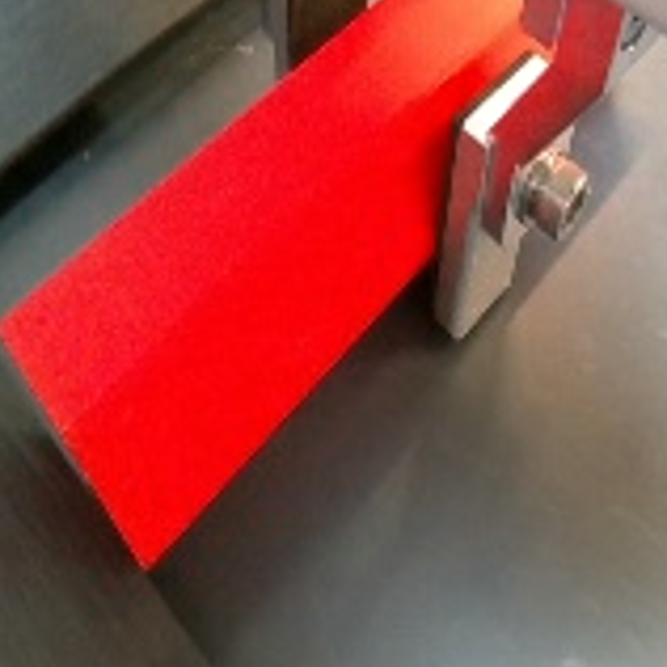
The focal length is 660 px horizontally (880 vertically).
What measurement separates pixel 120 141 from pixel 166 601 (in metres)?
0.092

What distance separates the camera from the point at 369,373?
13.7 cm

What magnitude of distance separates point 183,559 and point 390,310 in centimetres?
5.7

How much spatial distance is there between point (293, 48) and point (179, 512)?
0.075 metres

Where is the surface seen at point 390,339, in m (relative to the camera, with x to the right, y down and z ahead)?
(0.012, 0.001, 0.140)

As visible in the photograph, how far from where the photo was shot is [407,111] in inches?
4.48

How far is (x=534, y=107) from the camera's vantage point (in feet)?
0.357

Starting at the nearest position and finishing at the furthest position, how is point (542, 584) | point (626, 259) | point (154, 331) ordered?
point (154, 331)
point (542, 584)
point (626, 259)

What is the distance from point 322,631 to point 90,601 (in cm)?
3.9

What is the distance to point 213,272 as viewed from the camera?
9.8 centimetres

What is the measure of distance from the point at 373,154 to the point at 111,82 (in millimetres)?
89

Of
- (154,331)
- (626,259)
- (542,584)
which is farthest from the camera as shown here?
(626,259)

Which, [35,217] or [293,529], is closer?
[293,529]

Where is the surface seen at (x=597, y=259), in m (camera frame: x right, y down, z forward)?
(0.059, -0.012, 0.147)

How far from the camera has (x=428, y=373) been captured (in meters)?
0.136

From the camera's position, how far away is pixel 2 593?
9.2 cm

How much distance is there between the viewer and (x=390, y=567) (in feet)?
0.389

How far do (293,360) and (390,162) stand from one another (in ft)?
0.100

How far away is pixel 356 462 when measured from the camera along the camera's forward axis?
128mm

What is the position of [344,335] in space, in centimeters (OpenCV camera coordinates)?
(0.2, 0.0, 12.0)

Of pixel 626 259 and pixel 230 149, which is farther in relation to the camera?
pixel 626 259

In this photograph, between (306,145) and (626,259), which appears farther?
(626,259)

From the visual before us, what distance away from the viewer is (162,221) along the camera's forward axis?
104 millimetres
